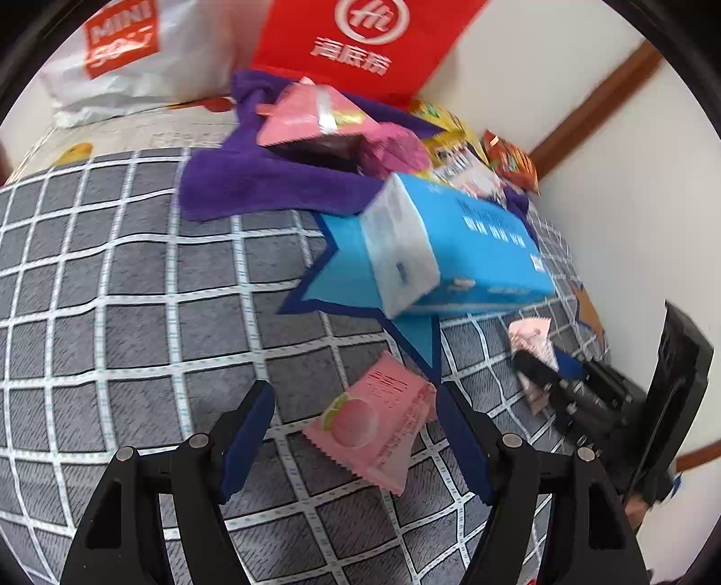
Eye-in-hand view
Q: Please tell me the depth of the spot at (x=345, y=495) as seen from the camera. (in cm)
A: 10.8
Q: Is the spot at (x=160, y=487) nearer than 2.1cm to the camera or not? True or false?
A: False
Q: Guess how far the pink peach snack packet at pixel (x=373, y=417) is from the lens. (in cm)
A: 12.0
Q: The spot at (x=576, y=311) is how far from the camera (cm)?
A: 34.6
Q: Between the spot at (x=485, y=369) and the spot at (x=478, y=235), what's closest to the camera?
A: spot at (x=478, y=235)
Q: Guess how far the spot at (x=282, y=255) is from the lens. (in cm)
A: 16.7
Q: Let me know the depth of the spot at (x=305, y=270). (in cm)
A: 16.8
